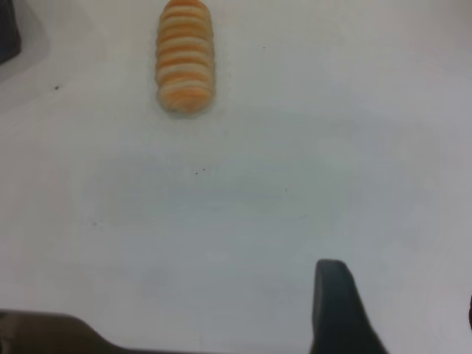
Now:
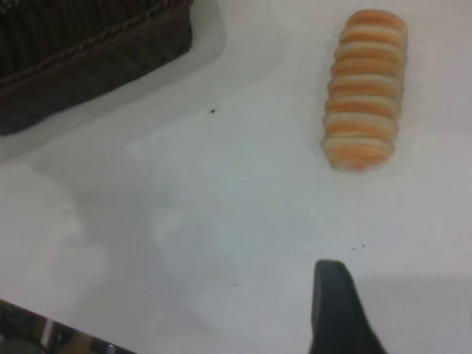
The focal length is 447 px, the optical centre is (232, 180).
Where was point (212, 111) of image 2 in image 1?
[56, 88]
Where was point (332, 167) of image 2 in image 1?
[168, 113]
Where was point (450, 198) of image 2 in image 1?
[262, 125]
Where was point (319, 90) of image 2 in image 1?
[150, 63]
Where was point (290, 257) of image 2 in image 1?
[144, 191]
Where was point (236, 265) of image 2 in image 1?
[95, 208]
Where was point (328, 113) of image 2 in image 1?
[158, 70]
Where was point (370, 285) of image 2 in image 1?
[214, 198]
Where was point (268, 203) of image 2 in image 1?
[119, 152]
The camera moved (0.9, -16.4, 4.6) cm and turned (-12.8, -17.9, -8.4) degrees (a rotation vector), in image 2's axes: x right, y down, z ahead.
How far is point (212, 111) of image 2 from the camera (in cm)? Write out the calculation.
In image 1: (56, 88)
Lens distortion: small
With the camera's turn undone = (56, 88) rotated by (12.8, 17.9, 8.4) degrees = (219, -29)
Disparity in y = -29 - 111 = -140 px
Pixels from centre = -29 - 180 = -209 px
Depth = (focal length * move down - pixels from centre * move ahead) / disparity = (447 * (-16.4) - (-209) * 4.6) / (-140) = (-7330.8 - (-961.4)) / (-140) = -6369.4 / (-140) = 45.5 cm
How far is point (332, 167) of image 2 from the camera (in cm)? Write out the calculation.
In image 1: (168, 113)
Lens distortion: small
With the camera's turn undone = (168, 113) rotated by (12.8, 17.9, 8.4) degrees = (328, 5)
Disparity in y = 5 - 167 = -162 px
Pixels from centre = 5 - 180 = -175 px
Depth = (focal length * move down - pixels from centre * move ahead) / disparity = (447 * (-16.4) - (-175) * 4.6) / (-162) = (-7330.8 - (-805)) / (-162) = -6525.8 / (-162) = 40.3 cm
